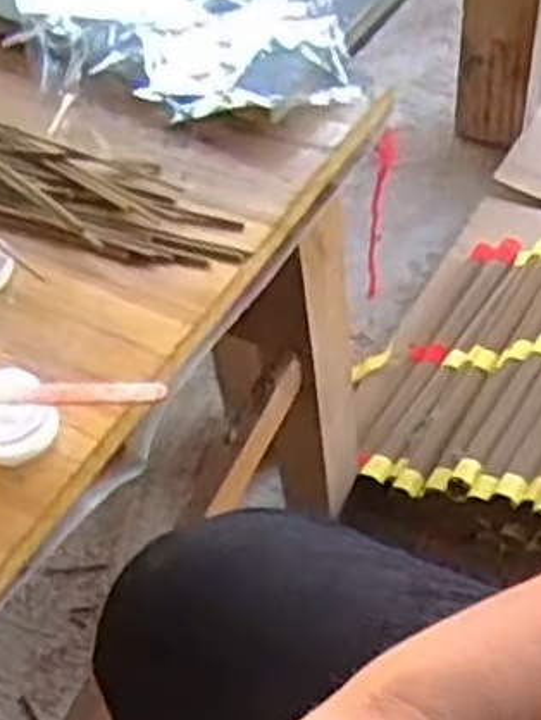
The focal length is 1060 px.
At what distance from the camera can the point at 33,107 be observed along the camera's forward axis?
2.057ft

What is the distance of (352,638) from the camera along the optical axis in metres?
0.44

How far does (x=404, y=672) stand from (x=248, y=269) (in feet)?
1.06

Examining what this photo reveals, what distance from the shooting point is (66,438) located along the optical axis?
18.69 inches

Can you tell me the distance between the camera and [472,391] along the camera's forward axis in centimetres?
91.9

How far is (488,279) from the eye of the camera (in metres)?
1.05

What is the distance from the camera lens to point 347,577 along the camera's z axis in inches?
18.04

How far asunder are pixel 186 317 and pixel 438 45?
3.232ft

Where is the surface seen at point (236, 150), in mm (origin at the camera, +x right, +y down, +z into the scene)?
(-18, -111, 594)

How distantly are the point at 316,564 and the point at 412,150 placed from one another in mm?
851

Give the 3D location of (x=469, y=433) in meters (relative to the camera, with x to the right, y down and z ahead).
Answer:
(0.165, 0.062, 0.874)

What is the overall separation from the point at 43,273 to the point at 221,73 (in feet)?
0.50

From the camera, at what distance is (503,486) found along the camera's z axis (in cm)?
78.6

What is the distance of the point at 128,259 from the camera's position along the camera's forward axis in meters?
0.55

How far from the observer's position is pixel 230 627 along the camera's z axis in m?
0.46

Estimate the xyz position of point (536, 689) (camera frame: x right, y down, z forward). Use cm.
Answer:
(6.2, 7.7, 23.8)

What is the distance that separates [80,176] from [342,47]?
0.16m

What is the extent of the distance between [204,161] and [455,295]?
1.851 ft
